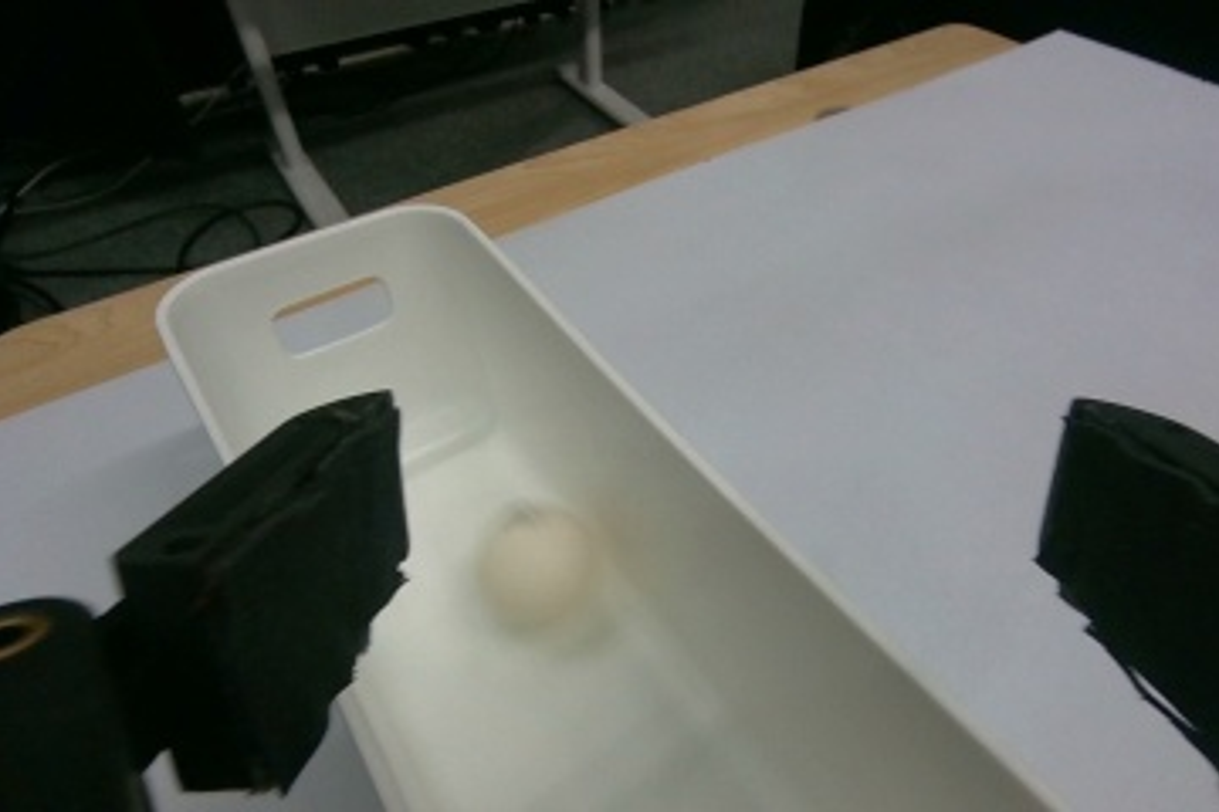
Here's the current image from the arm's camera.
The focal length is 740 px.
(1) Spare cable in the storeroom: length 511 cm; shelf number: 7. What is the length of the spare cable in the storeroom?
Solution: 511 cm
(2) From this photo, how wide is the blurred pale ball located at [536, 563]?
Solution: 4.1 centimetres
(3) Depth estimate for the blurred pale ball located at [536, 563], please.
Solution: 25.0 centimetres
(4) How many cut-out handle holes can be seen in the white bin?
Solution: One handle hole can be seen in the bin.
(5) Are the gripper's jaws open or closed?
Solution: Open, with a wide gap
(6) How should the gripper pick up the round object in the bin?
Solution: Lower the open jaws around it and close them gently, keeping clear of the bin's walls.
